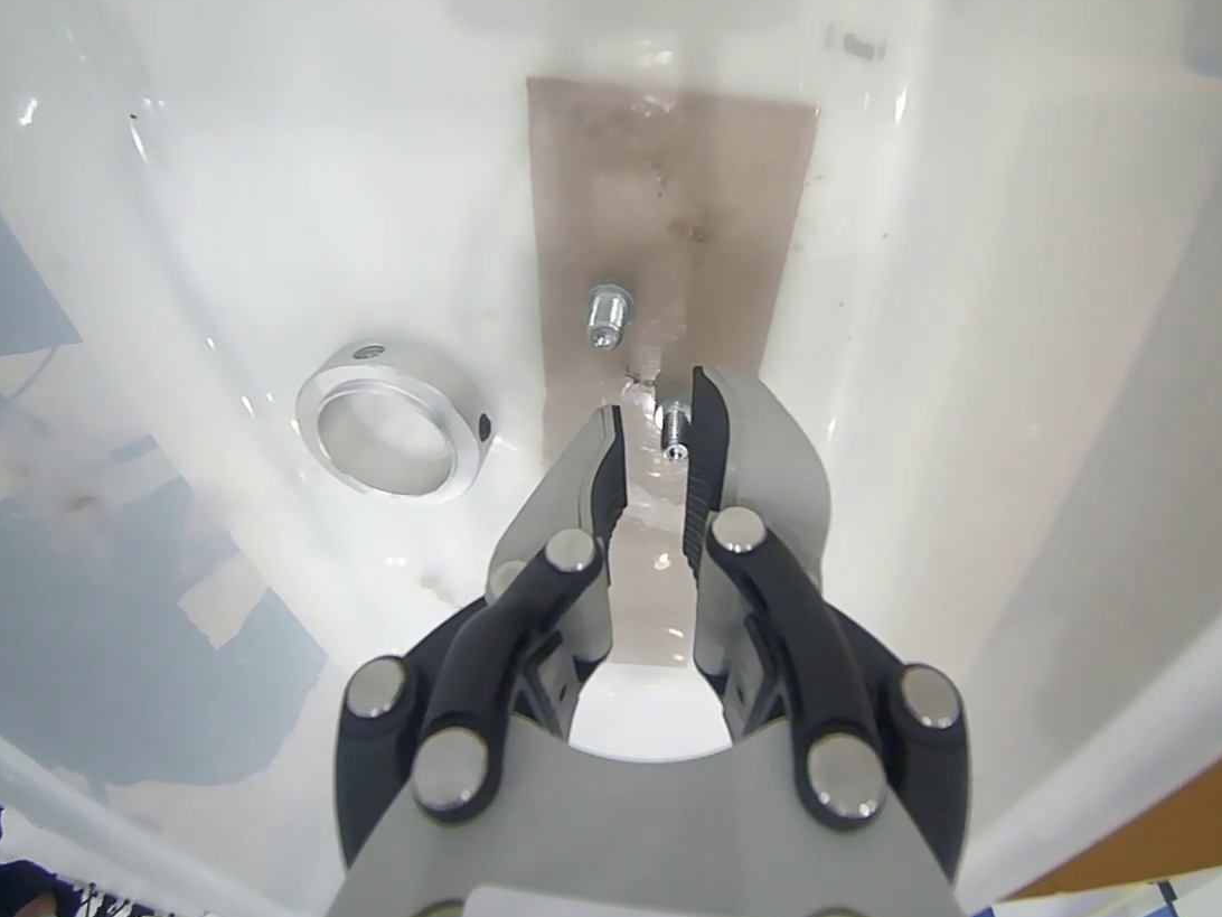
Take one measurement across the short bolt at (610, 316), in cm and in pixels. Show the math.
True size ~ 1.7 cm
Opposite edges: (610, 282), (610, 349)
Apparent size = 349 - 282 = 67 px
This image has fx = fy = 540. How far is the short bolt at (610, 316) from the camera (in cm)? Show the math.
Distance = focal length * true size / apparent size = 540 * 1.7 / 67 = 13.7 cm
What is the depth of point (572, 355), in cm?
14.3
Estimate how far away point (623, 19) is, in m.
0.10
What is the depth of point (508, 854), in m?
0.05
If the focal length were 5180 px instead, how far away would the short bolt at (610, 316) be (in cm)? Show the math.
Distance = focal length * true size / apparent size = 5180 * 1.7 / 67 = 131.4 cm
